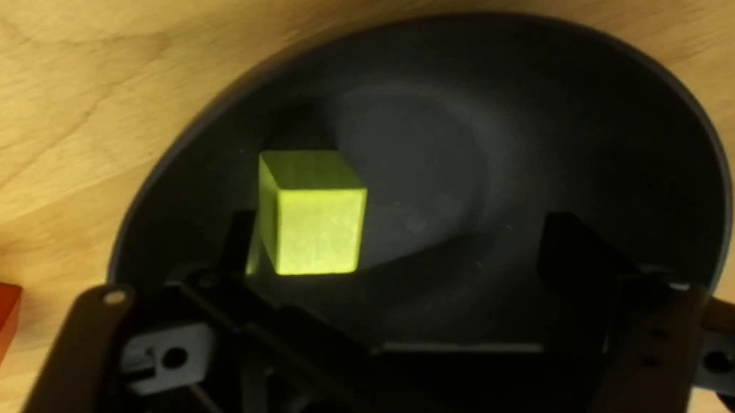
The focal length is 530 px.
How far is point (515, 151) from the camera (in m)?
0.19
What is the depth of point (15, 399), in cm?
24.4
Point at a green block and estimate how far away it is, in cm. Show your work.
Pixel: (311, 187)
Edges: (312, 150), (312, 274)
Size in pixels = 274 - 150 = 124 px
Physical size ≈ 4.2 cm
Depth = focal length * physical size / size in pixels = 530 * 4.2 / 124 = 18.0 cm
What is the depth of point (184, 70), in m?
0.17
